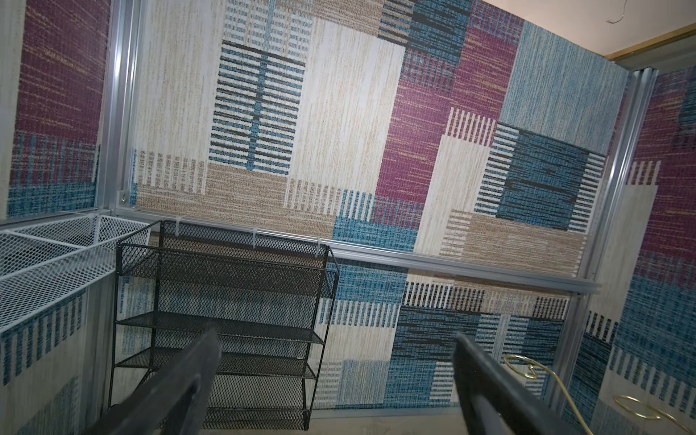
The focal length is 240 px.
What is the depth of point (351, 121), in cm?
52.3
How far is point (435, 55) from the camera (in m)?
0.537
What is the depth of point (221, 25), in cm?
45.2
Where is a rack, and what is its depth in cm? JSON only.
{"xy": [218, 295], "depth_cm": 52.3}
